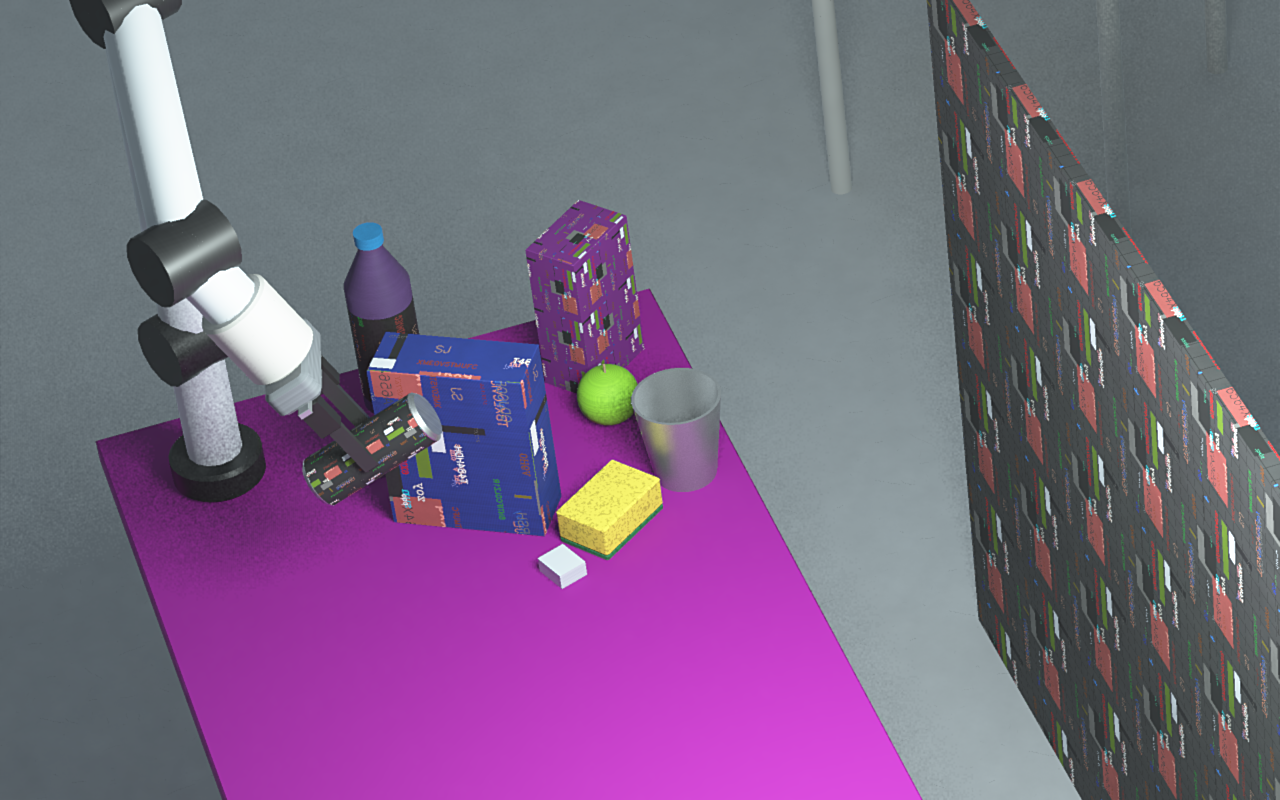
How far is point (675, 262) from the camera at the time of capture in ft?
20.209

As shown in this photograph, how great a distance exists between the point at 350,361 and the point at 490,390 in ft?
4.481

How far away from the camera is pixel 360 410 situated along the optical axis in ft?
15.275

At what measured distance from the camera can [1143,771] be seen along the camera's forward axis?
5027 mm

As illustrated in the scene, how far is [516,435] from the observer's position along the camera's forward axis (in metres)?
4.753

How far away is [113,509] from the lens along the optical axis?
232.05 inches

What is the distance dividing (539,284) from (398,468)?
25.6 centimetres

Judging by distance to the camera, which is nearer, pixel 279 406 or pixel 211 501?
pixel 279 406

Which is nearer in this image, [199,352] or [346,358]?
[199,352]

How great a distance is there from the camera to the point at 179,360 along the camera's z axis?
4.804m

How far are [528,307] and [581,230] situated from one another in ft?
3.923

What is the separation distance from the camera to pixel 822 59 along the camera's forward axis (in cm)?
610.5

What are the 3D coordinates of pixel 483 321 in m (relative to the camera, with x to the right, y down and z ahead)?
(-0.197, -0.099, 6.107)

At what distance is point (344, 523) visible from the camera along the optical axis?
16.012ft

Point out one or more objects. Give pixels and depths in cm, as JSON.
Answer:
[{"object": "block", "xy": [562, 566], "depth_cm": 476.7}, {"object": "box", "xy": [584, 294], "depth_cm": 491.8}]

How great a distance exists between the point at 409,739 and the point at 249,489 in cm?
42.7

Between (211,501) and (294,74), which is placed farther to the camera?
(294,74)

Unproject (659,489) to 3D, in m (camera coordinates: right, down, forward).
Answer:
(0.019, 0.089, 4.827)
